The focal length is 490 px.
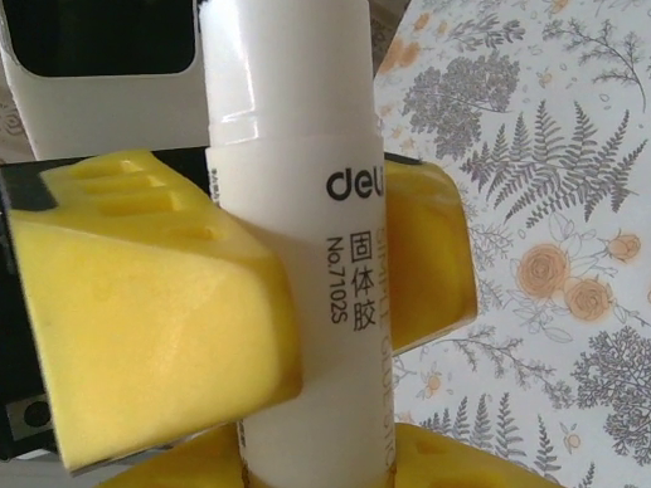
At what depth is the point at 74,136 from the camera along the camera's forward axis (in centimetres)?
11.6

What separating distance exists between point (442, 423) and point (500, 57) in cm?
32.6

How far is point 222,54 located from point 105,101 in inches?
2.56

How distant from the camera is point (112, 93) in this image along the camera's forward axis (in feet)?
0.38

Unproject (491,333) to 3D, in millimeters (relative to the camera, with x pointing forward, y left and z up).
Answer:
(380, -128, -70)

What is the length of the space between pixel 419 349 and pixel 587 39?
11.02 inches

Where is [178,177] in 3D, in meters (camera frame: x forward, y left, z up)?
(0.078, 0.023, 0.010)

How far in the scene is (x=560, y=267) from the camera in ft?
1.14

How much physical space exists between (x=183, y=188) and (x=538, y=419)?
0.33 m

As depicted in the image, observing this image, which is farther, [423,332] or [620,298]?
[620,298]

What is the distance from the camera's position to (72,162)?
0.10 metres

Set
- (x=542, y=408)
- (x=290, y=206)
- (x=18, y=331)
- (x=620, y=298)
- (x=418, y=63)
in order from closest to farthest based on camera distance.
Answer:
(x=290, y=206)
(x=18, y=331)
(x=620, y=298)
(x=542, y=408)
(x=418, y=63)

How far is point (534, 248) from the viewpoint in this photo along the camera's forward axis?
1.210 ft

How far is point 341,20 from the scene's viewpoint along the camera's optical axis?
0.06 m

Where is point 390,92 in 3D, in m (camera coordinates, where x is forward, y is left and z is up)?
(0.592, -0.077, 0.179)

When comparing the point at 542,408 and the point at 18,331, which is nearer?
the point at 18,331

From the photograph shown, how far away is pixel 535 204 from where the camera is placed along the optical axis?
0.38m

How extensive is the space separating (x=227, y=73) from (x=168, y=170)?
0.95 inches

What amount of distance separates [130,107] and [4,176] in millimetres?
46

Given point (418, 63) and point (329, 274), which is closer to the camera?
point (329, 274)

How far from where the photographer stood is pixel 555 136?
1.250 ft

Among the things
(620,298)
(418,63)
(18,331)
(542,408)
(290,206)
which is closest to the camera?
(290,206)

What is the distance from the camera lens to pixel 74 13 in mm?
105
